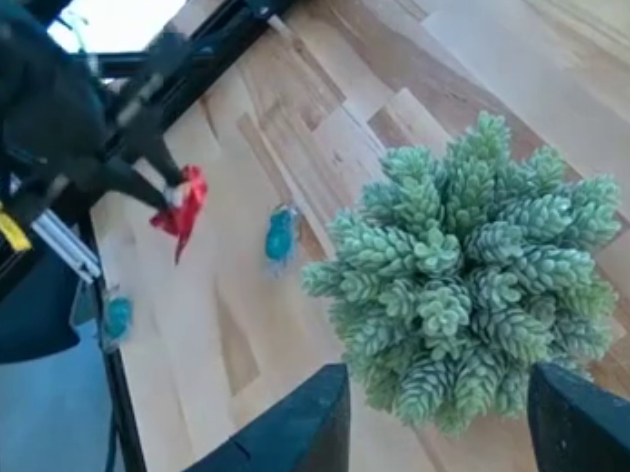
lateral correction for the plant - Right.
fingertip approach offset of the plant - 14cm.
